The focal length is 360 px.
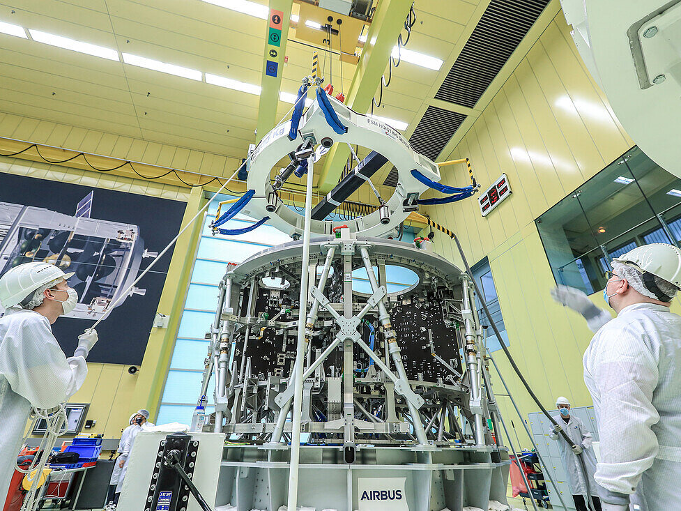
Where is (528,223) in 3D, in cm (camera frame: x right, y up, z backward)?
(415, 71, -809)

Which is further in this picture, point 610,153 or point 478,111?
point 478,111

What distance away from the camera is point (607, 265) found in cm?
605

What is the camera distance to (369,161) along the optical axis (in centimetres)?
449

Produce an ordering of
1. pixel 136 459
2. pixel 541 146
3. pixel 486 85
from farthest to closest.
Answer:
pixel 486 85, pixel 541 146, pixel 136 459

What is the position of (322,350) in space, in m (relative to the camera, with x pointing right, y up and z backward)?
(-0.22, -1.13, -4.32)

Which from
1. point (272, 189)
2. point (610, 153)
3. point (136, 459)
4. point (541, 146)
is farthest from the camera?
point (541, 146)

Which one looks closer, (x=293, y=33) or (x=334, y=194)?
(x=334, y=194)

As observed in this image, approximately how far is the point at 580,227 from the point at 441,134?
5.42m

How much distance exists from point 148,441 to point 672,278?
2.80 metres

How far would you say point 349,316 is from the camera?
3819 mm

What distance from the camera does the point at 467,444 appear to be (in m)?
3.85

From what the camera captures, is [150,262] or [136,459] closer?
[136,459]

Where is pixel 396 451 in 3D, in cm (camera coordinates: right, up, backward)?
(49, -174, -323)

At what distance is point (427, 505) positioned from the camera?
3002mm

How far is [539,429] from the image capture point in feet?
22.7

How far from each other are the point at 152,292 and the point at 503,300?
28.0 feet

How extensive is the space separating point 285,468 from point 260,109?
7.80 meters

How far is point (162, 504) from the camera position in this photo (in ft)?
5.46

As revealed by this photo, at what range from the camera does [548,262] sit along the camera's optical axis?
744 cm

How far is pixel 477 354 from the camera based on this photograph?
4.20 meters

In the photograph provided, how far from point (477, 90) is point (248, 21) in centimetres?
610

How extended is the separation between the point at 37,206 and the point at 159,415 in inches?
247
